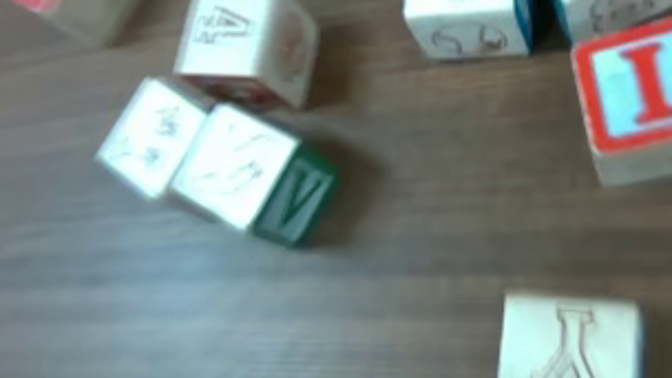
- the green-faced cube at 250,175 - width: 3.0 cm
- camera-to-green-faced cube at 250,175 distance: 20.1 cm
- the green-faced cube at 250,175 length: 4.3 cm
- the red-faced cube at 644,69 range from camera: 16.7 cm
